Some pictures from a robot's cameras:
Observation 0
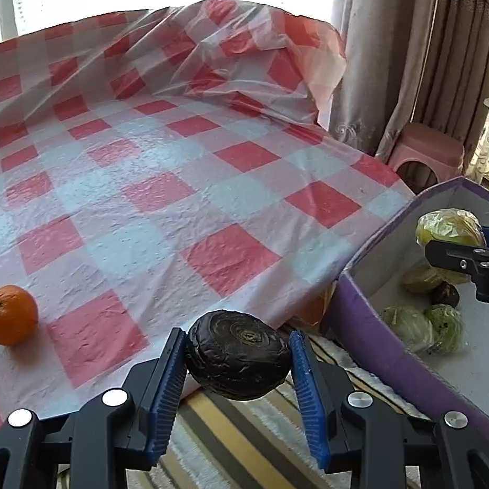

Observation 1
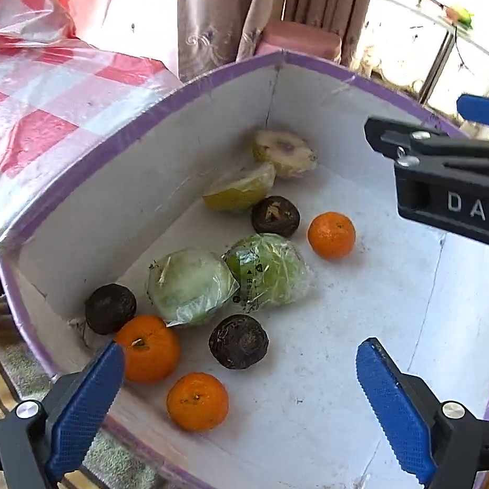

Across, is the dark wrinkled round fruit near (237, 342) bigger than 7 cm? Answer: nope
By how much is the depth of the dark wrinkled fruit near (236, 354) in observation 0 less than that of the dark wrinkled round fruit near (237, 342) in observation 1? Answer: 9.8 cm
